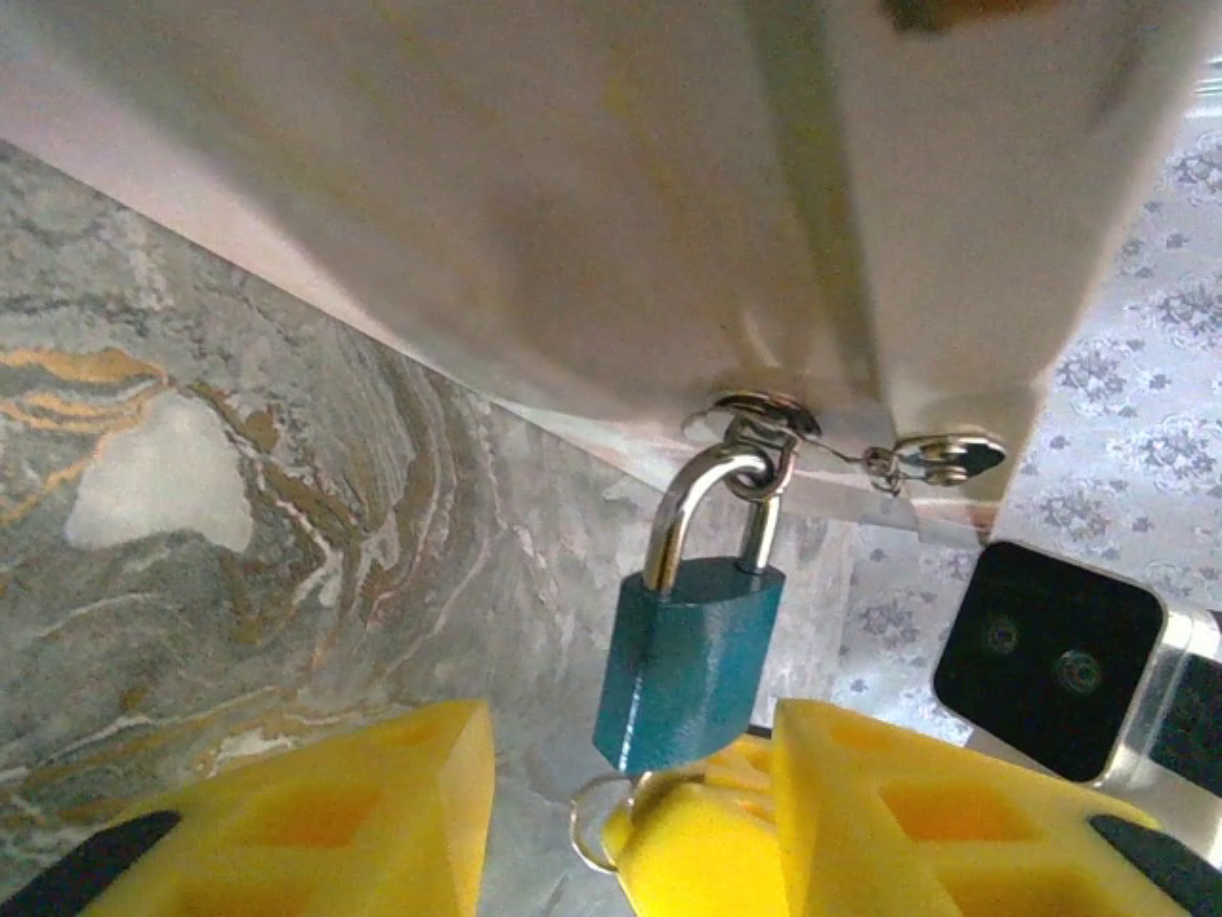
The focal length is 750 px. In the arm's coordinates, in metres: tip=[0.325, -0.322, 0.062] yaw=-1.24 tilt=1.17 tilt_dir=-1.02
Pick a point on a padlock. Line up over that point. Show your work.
Padlock: pixel (694, 619)
Going straight down, the gripper lands at: (601, 734)
Gap right in the picture ≈ 0.006 m
Gap up in the picture ≈ 0.015 m
Picture right, in the arm's axes = (cos(yaw), sin(yaw)) = (cos(-1.24), sin(-1.24)) = (0.325, -0.946)
Picture up, in the arm's axes = (-sin(yaw), cos(yaw)) = (0.946, 0.325)
Move = gap right · picture right + gap up · picture up = 0.006 · (0.325, -0.946) + 0.015 · (0.946, 0.325) = (0.016, -0.001) m
New position = tip + move = (0.325, -0.322) + (0.016, -0.001) = (0.341, -0.323) m
Distance to move = √(0.016² + (-0.001)²) = 0.016 m
Lined up to begin with (within 0.02 m)? 0.016 < 0.02, so yes
